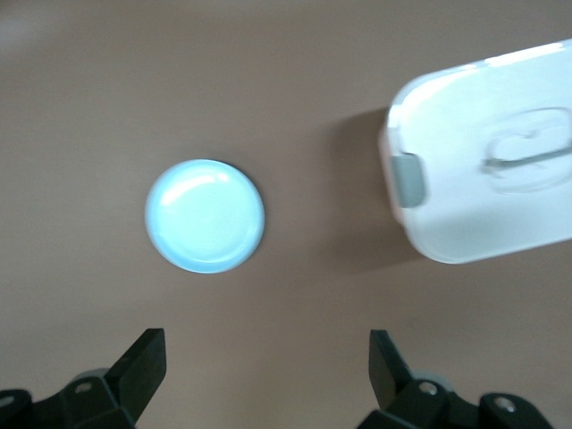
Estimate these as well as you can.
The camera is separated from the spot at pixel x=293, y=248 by 23.0 in.
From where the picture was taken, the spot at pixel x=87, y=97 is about 21.8 in away.
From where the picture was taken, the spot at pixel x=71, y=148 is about 22.2 in away.
